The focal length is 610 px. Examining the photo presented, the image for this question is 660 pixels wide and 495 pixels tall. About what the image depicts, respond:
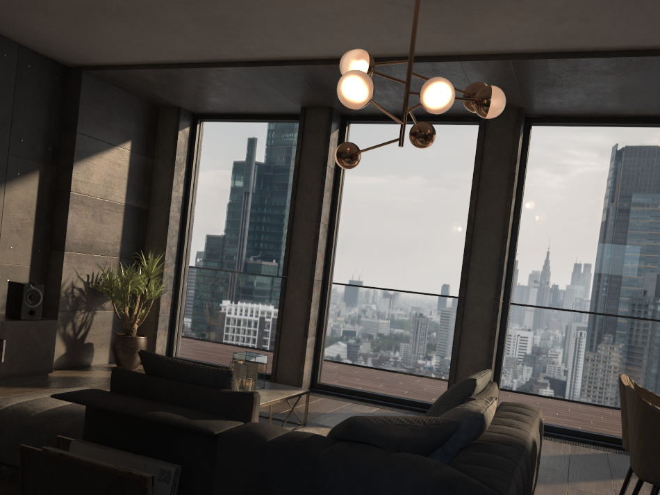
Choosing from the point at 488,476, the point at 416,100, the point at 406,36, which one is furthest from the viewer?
the point at 416,100

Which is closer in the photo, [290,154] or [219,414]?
[219,414]

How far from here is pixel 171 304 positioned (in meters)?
7.33

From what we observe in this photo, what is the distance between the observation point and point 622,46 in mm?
4365

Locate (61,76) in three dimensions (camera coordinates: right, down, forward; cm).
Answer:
(-268, -169, 634)

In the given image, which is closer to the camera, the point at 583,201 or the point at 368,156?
the point at 583,201

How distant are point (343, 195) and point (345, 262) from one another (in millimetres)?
725

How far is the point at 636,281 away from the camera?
5.54m

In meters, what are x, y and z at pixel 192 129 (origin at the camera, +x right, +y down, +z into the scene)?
(-1.63, -1.39, 7.50)

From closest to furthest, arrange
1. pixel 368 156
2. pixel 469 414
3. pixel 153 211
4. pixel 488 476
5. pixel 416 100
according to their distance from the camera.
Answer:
pixel 488 476 < pixel 469 414 < pixel 416 100 < pixel 368 156 < pixel 153 211

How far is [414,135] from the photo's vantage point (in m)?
4.38

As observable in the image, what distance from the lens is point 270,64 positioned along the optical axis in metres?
5.51

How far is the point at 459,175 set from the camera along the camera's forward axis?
6.26 meters

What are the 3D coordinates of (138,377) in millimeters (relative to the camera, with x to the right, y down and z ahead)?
(-880, 596, 2795)

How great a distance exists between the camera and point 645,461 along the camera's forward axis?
295cm

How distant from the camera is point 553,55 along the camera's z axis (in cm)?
460

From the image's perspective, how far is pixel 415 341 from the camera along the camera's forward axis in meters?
6.26

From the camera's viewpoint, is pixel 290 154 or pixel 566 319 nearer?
pixel 566 319

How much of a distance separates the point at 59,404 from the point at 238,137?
14.9 feet

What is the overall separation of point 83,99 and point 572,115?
4.77 m

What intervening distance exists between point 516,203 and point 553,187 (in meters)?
0.37

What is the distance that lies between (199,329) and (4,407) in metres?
4.06

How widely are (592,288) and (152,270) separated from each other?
4.42m
